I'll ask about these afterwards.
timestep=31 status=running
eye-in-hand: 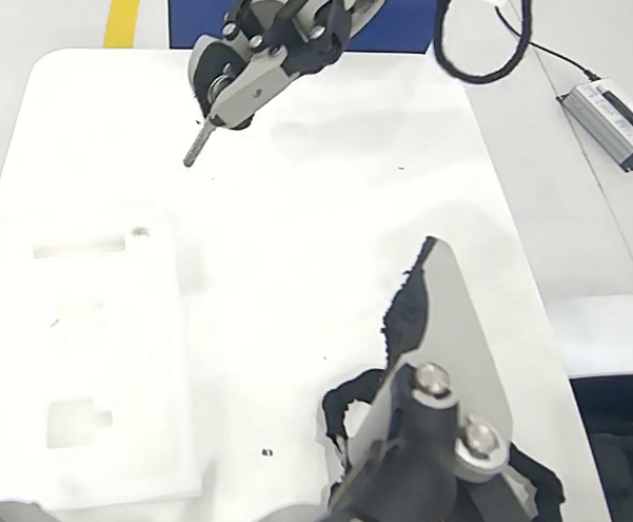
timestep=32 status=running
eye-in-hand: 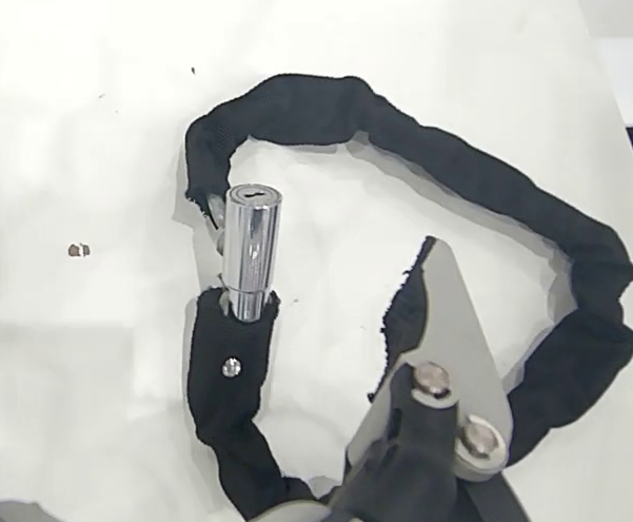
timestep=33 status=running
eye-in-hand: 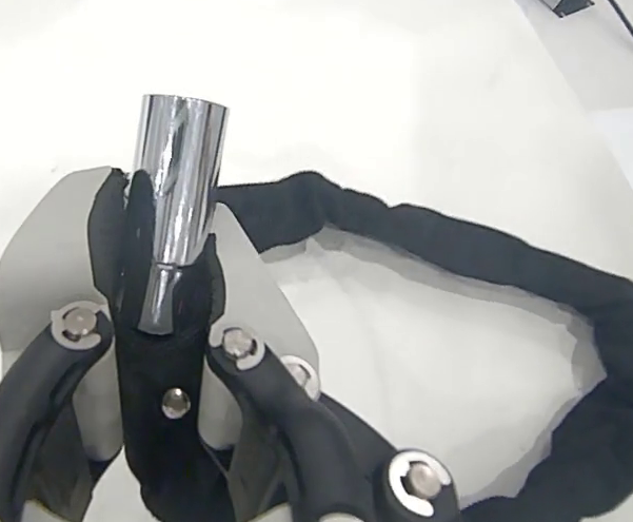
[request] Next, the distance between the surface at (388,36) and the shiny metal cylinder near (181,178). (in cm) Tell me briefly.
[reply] 22.9 cm
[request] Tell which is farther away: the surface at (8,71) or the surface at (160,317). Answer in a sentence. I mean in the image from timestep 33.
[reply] It would be the surface at (8,71).
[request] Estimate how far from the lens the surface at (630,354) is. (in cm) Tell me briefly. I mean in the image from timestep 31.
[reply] Around 90.1 cm.
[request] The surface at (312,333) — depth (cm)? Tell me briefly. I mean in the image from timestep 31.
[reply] 52.6 cm.
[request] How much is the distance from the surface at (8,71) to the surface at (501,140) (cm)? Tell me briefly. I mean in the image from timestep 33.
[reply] Roughly 25.3 cm.
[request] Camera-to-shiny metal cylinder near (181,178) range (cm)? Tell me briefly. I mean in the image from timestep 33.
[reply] Roughly 10.5 cm from the viewpoint.
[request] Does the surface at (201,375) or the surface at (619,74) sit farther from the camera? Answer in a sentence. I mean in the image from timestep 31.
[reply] The farther one is the surface at (619,74).
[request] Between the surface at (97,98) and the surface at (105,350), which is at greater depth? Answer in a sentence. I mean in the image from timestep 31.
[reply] It would be the surface at (97,98).
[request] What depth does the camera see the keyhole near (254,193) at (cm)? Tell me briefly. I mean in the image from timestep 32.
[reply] Close to 17.2 cm.
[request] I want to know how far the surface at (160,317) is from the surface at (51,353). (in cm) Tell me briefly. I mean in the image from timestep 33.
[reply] Looks like 2.8 cm.
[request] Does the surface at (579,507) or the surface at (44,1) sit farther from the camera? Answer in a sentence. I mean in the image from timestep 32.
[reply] The farther one is the surface at (579,507).
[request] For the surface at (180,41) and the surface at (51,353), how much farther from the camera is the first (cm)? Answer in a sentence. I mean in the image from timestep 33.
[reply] The surface at (180,41) is farther by 18.0 cm.
